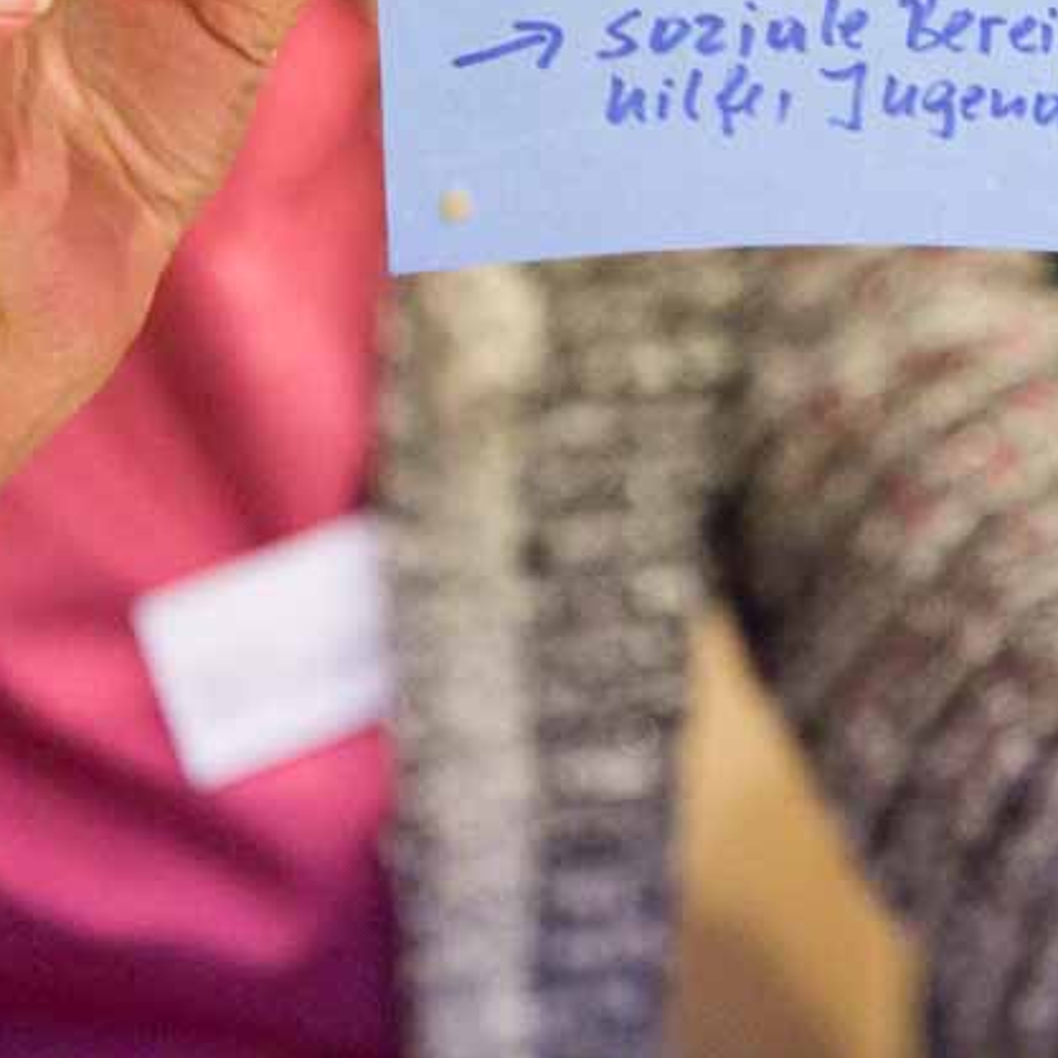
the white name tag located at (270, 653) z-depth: 0.859 m.
